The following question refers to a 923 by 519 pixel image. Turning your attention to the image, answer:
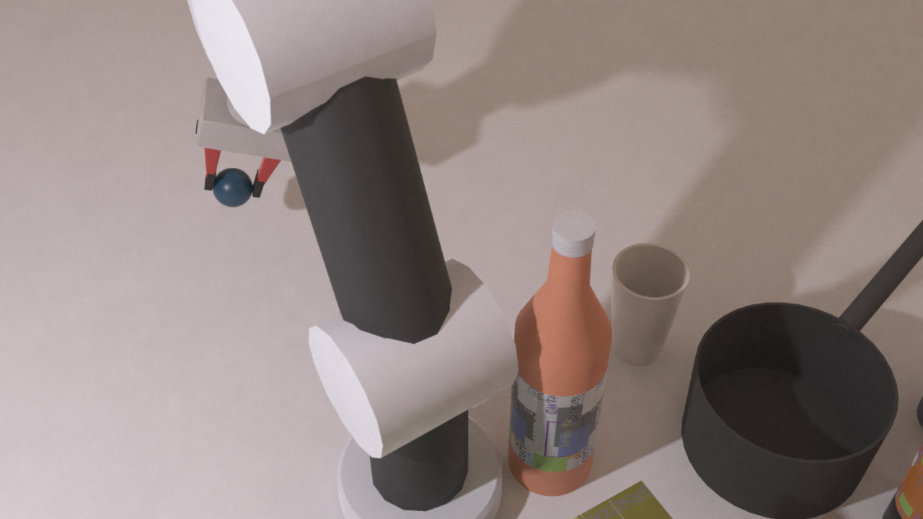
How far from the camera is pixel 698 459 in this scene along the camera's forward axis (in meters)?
0.942

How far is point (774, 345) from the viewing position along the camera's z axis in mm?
1005

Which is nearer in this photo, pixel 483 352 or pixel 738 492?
pixel 483 352

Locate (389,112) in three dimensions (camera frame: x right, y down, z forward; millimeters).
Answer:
(-47, -96, 693)

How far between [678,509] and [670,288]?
0.680ft

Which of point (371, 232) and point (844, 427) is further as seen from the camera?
point (844, 427)

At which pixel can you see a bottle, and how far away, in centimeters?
[559,367], 80.4 centimeters

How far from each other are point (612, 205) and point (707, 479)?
36.0cm

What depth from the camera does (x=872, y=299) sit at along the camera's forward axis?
962 millimetres

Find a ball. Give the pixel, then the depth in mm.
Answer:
[232, 187], 1053 mm

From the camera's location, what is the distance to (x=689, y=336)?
41.81 inches

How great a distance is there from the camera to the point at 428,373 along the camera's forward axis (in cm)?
75.3

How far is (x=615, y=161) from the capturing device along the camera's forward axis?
124.1cm

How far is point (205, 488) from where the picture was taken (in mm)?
947

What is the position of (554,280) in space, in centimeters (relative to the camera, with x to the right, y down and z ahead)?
(6.7, 1.5, 77.4)

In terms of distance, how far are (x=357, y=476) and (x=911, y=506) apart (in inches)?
17.99

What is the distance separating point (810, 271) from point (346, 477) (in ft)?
1.767

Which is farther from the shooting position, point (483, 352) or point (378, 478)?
point (378, 478)

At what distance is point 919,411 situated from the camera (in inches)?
38.78
